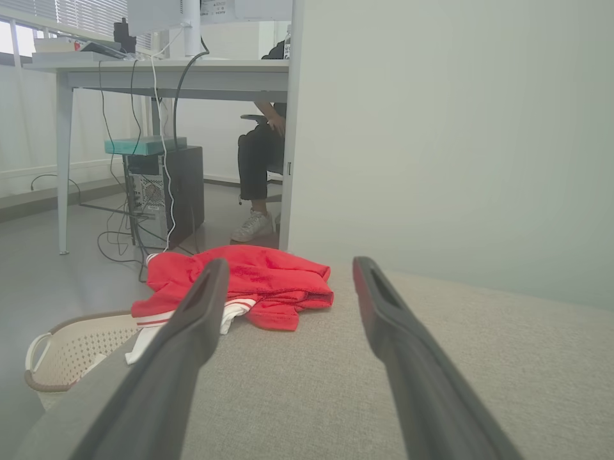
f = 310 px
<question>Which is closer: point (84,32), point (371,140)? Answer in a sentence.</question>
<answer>That's point (371,140).</answer>
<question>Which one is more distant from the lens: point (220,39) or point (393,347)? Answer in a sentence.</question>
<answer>The farther one is point (220,39).</answer>
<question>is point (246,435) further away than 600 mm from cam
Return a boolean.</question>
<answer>False</answer>
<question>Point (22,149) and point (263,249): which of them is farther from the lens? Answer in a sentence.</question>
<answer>It's point (22,149).</answer>
